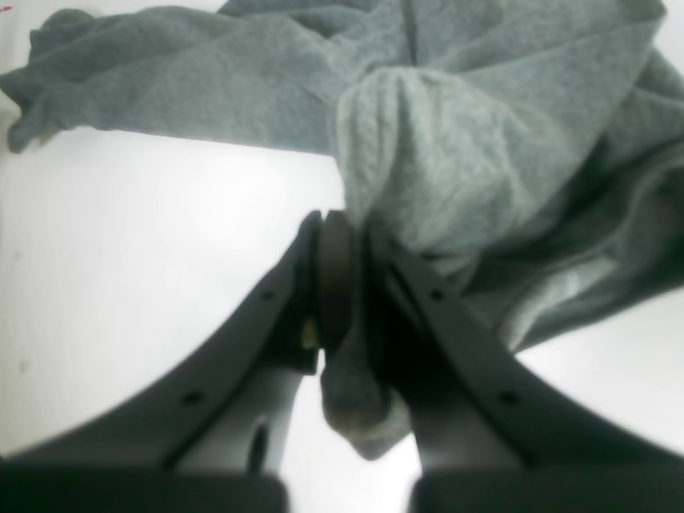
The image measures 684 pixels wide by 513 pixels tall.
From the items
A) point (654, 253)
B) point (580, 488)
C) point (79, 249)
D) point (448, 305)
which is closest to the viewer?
point (580, 488)

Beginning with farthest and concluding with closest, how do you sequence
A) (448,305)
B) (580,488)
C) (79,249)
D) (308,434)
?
1. (79,249)
2. (308,434)
3. (448,305)
4. (580,488)

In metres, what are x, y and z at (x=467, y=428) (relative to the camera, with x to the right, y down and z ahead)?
(0.020, 0.027, 0.060)

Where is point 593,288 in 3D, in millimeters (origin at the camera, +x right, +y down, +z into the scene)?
(111, 14, 167)

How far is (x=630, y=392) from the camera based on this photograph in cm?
17.8

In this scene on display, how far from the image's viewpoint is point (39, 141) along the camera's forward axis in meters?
0.450

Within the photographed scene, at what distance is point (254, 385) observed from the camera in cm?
6.6

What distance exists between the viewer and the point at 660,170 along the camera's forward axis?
6.02 inches

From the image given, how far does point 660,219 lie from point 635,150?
0.031 meters

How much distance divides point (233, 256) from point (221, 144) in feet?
0.314

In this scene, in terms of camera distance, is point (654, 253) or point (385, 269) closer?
point (385, 269)

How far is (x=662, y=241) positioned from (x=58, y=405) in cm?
46.7

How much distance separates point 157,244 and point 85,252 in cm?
9.6

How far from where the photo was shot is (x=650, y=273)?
0.162 metres

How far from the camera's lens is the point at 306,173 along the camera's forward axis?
0.273 meters

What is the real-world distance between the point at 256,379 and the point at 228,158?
278mm

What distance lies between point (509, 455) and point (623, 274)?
0.153 meters

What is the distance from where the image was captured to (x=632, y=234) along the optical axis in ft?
0.524

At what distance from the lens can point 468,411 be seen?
6.0 cm

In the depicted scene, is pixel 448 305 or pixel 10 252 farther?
pixel 10 252

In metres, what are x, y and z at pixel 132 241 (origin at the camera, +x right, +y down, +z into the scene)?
(-0.184, -0.014, 0.350)

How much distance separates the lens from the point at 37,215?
0.426 meters

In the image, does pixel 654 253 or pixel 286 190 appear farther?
pixel 286 190
